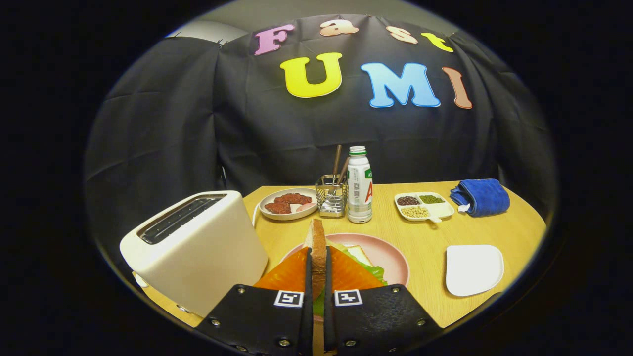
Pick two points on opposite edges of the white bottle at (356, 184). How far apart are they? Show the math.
Physical span ≈ 5.7 cm
Edges: (347, 184), (372, 184)
Span in pixels = 372 - 347 = 25 px
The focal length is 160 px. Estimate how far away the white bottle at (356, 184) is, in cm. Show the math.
Depth = focal length × physical span / span in pixels = 160 × 5.7 / 25 = 36.5 cm
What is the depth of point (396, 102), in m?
0.59
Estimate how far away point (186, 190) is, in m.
0.63
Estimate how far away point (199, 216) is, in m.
0.14
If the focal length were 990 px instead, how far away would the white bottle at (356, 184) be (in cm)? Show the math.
Depth = focal length × physical span / span in pixels = 990 × 5.7 / 25 = 225.7 cm
